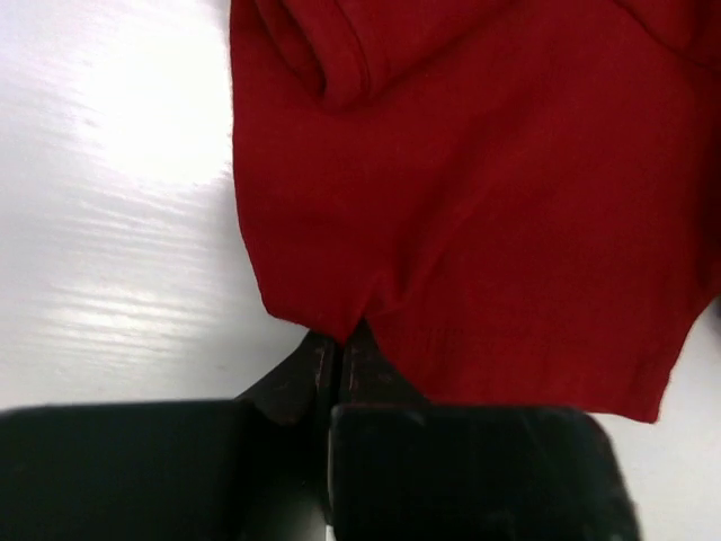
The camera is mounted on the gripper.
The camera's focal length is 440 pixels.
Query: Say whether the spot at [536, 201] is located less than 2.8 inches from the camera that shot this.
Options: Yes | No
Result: No
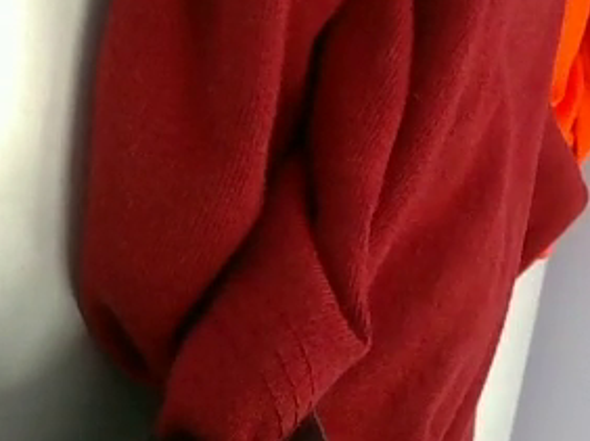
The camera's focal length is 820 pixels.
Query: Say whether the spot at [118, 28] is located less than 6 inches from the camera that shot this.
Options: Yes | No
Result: Yes
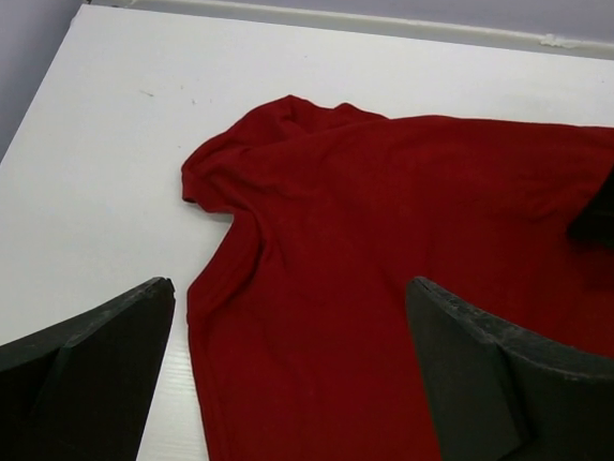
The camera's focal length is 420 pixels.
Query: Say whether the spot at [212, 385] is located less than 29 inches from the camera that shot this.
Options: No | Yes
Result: Yes
